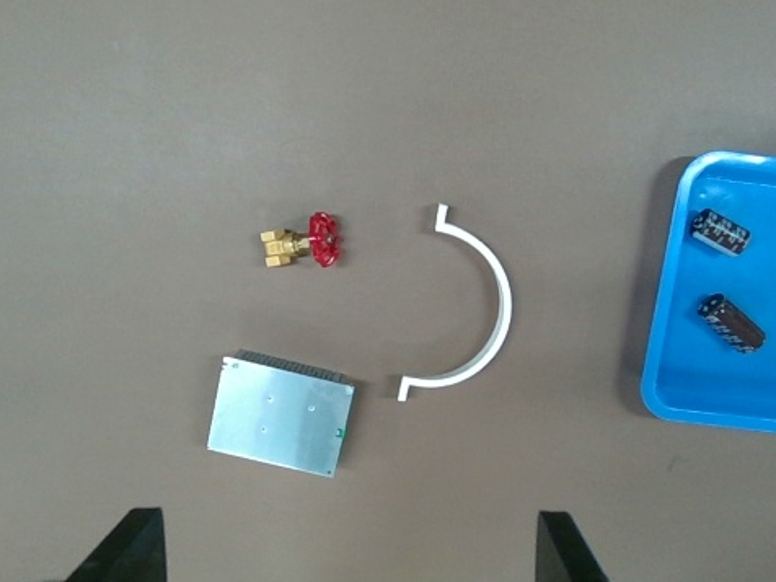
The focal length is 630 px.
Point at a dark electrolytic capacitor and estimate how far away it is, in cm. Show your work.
Pixel: (727, 320)
Edge pixels: (705, 300), (758, 348)
Size in the image = √((758 − 705)² + (348 − 300)²) = 72 px
True size ≈ 6.9 cm
Depth = focal length × true size / size in the image = 630 × 6.9 / 72 = 60.4 cm
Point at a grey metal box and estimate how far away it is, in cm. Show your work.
Pixel: (281, 410)
Edge pixels: (216, 397), (345, 427)
Size in the image = √((345 − 216)² + (427 − 397)²) = 132 px
True size ≈ 12.9 cm
Depth = focal length × true size / size in the image = 630 × 12.9 / 132 = 61.6 cm
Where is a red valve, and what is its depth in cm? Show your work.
Pixel: (325, 242)
Edge pixels: (325, 212), (325, 266)
Size in the image = 266 − 212 = 54 px
True size ≈ 5.0 cm
Depth = focal length × true size / size in the image = 630 × 5.0 / 54 = 58.3 cm
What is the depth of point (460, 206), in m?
0.62
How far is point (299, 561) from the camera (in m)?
0.69
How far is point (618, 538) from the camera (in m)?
0.68
